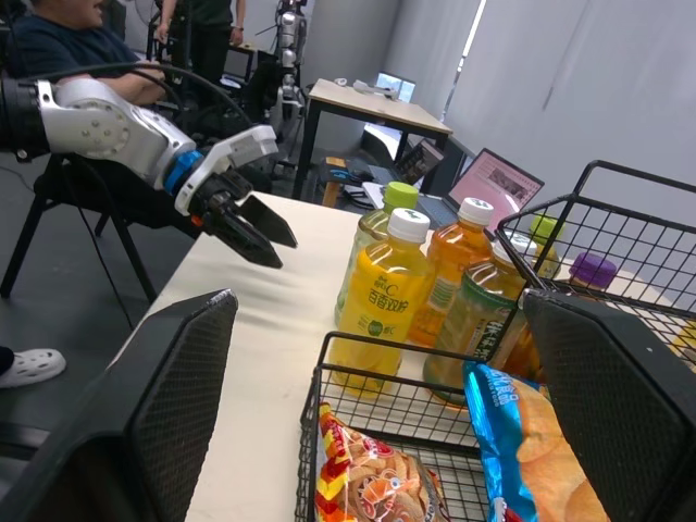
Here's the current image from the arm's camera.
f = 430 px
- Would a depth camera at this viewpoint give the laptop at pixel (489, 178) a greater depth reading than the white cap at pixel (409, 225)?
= yes
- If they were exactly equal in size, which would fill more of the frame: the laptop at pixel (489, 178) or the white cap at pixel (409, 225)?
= the white cap
